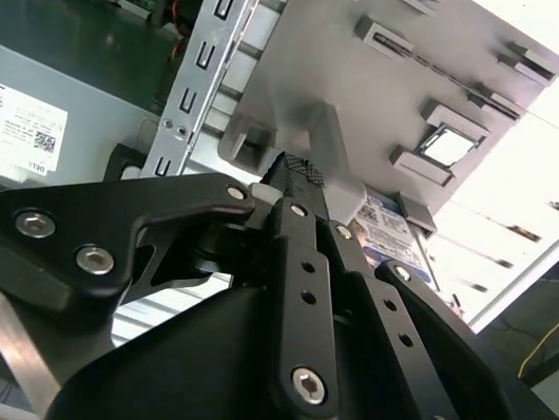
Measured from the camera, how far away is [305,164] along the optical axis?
170mm

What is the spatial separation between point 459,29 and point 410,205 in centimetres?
15.3

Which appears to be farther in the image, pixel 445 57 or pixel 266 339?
pixel 445 57

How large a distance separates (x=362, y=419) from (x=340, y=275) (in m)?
0.043

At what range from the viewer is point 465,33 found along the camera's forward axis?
1.055ft

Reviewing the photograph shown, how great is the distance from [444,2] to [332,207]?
19.0cm

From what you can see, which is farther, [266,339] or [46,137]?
[46,137]

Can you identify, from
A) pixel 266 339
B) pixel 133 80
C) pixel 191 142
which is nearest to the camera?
pixel 266 339

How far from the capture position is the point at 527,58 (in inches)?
12.17

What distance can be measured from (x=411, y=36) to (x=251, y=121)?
0.473 ft

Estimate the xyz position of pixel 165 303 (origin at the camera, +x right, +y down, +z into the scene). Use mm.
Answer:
(-136, 111, 495)

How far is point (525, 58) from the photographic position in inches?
12.18

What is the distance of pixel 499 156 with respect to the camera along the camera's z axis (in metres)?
0.387

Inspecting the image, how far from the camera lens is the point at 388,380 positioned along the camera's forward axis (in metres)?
0.079

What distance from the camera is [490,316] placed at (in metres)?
0.497

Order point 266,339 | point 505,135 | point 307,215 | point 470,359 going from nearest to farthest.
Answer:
1. point 266,339
2. point 470,359
3. point 307,215
4. point 505,135

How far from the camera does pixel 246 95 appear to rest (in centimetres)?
35.2

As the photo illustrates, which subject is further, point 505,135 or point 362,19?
point 505,135

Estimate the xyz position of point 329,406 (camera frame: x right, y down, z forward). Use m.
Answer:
(0.008, 0.030, 0.065)

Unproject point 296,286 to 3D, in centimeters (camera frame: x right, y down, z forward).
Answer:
(0.4, 1.6, 8.8)

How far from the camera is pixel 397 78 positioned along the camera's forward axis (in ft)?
1.120

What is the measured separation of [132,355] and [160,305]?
0.457m

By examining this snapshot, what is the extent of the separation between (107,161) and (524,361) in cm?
205.9
